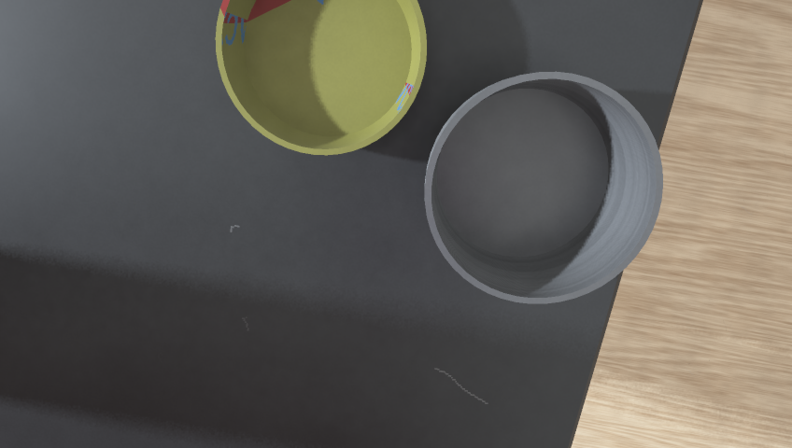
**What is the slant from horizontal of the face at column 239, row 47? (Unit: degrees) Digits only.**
73

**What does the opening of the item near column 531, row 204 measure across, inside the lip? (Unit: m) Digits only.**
0.058

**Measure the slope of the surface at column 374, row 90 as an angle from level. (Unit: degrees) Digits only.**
0

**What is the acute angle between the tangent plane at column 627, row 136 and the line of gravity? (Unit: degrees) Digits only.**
4

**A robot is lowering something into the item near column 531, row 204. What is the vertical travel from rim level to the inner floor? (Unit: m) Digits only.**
0.029

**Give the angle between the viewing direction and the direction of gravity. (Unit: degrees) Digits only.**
14

